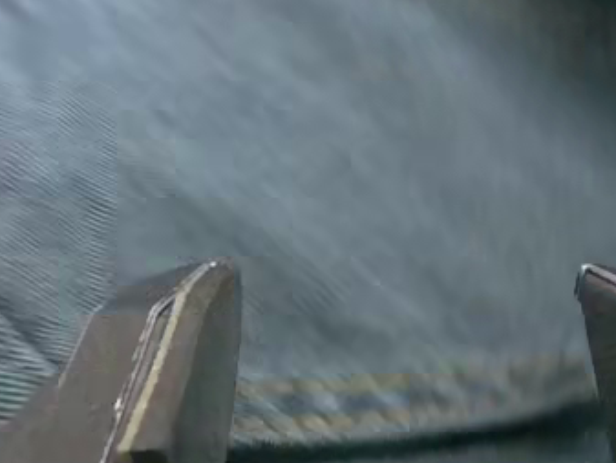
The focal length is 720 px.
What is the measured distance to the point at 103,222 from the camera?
12.8 cm

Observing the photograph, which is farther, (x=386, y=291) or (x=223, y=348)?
(x=386, y=291)

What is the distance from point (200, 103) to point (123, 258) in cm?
4.3

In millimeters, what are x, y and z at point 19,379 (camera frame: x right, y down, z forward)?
(-43, 22, 109)

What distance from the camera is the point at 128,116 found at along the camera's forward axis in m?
0.148

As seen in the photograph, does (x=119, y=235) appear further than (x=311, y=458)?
Yes

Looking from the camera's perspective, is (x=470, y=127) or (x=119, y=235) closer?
(x=119, y=235)

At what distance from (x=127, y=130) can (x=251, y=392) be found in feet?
0.206

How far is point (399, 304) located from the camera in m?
0.123

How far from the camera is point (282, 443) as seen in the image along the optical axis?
0.105 metres

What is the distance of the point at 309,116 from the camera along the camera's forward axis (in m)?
0.155

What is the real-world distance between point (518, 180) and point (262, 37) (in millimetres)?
68

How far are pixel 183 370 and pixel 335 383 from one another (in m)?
0.050

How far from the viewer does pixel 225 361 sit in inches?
3.26

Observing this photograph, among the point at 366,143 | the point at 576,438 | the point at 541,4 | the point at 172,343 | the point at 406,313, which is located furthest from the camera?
the point at 541,4

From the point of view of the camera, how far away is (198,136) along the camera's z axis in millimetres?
146

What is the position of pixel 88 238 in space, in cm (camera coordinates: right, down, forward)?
(-3.8, 0.1, 12.6)

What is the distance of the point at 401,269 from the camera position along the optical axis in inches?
5.08

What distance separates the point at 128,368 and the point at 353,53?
0.393 ft

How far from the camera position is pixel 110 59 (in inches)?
6.28

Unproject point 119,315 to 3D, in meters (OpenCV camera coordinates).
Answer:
(-0.019, 0.008, 0.072)

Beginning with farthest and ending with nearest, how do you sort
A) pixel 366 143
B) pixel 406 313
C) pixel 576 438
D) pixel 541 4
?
pixel 541 4 > pixel 366 143 > pixel 406 313 > pixel 576 438

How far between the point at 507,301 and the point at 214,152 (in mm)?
63
